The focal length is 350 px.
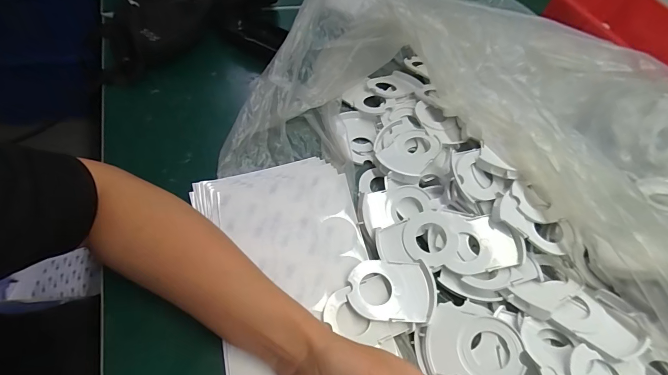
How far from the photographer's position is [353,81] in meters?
0.474

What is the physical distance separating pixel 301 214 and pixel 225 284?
115 mm

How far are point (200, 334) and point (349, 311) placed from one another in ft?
0.422

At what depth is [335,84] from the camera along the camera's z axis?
1.488 ft

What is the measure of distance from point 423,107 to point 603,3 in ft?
1.507

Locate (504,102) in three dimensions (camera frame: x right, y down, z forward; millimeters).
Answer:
(183, -92, 374)

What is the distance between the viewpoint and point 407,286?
1.060 feet

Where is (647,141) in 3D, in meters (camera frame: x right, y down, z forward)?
(0.346, -0.051, 0.384)

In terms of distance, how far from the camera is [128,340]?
283mm

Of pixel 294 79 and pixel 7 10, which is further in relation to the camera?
pixel 7 10

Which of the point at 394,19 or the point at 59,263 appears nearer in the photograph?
the point at 394,19

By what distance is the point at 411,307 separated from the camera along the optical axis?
314 mm

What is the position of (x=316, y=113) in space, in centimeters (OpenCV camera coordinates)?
(-2.1, -9.0, 42.4)

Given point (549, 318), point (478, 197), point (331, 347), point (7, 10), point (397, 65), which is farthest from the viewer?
point (7, 10)

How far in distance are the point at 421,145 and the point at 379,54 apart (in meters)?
0.164

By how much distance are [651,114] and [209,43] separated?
0.547 meters

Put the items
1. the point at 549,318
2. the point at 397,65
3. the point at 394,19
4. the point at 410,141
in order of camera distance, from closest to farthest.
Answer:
the point at 549,318 < the point at 410,141 < the point at 394,19 < the point at 397,65

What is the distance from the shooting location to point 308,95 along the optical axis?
430mm

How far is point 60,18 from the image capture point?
104.4 centimetres

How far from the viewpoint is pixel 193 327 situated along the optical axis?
0.293 metres

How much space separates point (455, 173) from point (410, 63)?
0.806 feet

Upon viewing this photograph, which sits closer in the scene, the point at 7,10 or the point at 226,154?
the point at 226,154

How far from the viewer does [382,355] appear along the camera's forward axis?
249 mm
